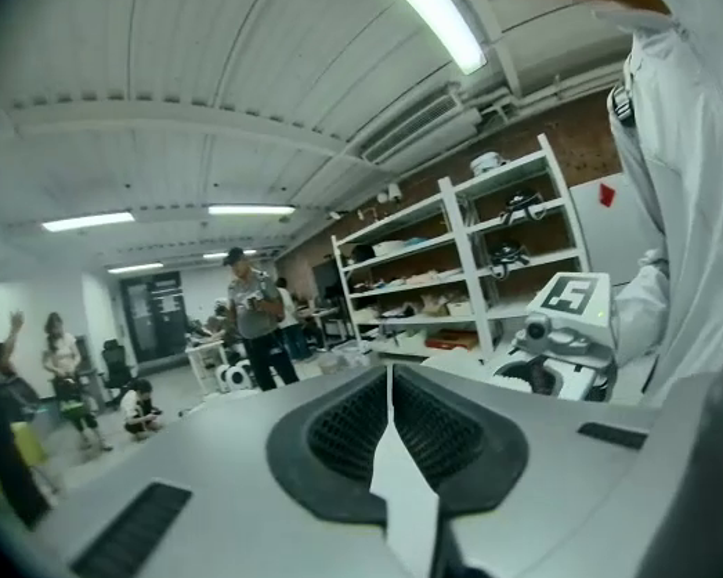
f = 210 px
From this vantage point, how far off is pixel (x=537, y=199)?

4.8 feet.

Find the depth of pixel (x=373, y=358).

10.8 feet.

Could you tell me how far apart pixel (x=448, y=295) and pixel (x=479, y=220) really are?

3.5 feet.

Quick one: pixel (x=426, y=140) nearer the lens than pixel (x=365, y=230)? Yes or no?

Yes.

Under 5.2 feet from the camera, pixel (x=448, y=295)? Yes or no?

No.

